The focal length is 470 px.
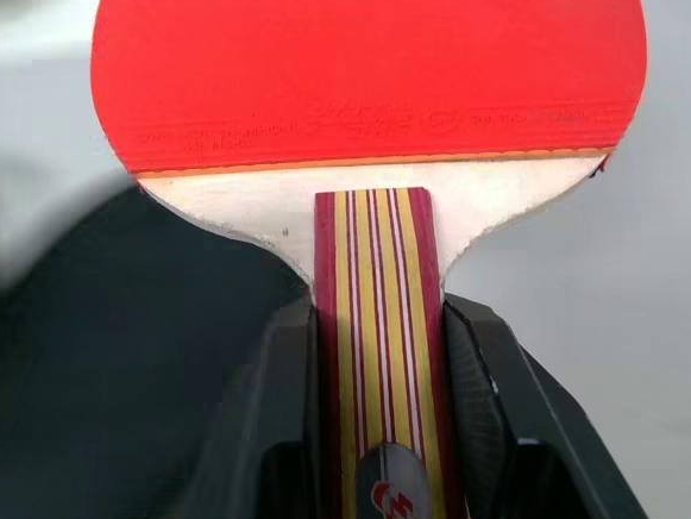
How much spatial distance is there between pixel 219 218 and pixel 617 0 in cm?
11.0

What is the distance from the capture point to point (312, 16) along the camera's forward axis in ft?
0.38

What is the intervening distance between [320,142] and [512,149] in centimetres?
4.4

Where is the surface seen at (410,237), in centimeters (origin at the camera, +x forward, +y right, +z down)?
(9.6, 1.3, -0.4)

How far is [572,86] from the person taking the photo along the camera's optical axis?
0.372 ft

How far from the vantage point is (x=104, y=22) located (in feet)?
0.39

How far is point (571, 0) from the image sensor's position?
11.6cm

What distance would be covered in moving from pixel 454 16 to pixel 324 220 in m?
0.06

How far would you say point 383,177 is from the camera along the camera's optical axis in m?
0.11

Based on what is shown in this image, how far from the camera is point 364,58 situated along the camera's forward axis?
0.12m

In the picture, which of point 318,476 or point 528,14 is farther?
point 528,14

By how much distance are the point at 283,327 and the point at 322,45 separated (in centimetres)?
7.3

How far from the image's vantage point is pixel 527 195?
0.11 meters

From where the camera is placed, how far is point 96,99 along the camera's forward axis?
11.8 centimetres

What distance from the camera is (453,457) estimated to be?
75 millimetres

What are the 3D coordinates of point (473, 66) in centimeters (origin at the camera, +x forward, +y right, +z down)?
(11.5, 3.1, -4.7)

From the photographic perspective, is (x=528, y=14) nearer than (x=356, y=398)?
No

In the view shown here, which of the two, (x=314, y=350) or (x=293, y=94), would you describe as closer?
(x=314, y=350)

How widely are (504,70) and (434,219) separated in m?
0.04

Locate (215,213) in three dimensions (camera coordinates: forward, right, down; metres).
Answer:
(0.108, -0.030, -0.011)

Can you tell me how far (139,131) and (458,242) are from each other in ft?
0.26
